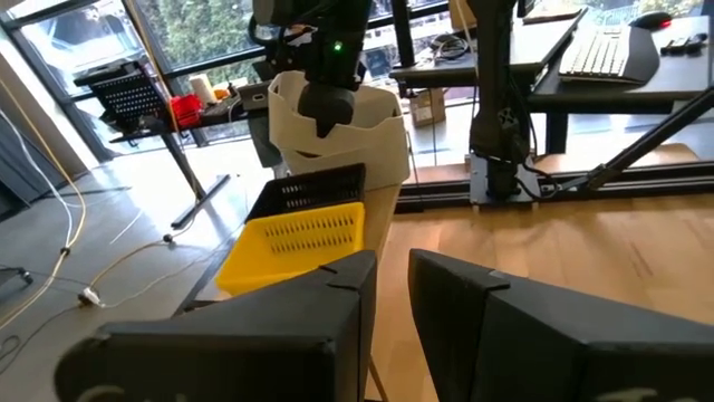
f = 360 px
Question: How far off is the point at (575, 175) from whoever took this picture?
[A] 0.71 metres [B] 4.11 metres [C] 1.27 metres [D] 2.29 metres
Answer: [A]

Question: Depth reading at the point at (359, 208)?
[A] 0.72 metres [B] 0.43 metres
Answer: [B]

Question: Compute the depth of the point at (261, 202) in camera coordinates.
[A] 0.34 metres [B] 0.50 metres
Answer: [B]

Question: what is distance of the point at (7, 262) to the camera
[A] 1.63 metres [B] 0.88 metres [C] 3.05 metres [D] 0.47 metres
Answer: [C]

Question: Now find how far the point at (124, 128) is from the point at (359, 208).
[A] 0.63 metres [B] 2.47 metres [C] 1.25 metres
Answer: [B]

